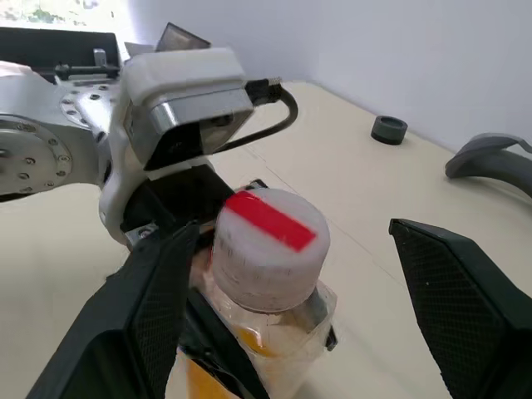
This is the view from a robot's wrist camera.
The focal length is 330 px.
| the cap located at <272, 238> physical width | 3.5 cm |
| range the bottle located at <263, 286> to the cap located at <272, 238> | 1.5 cm |
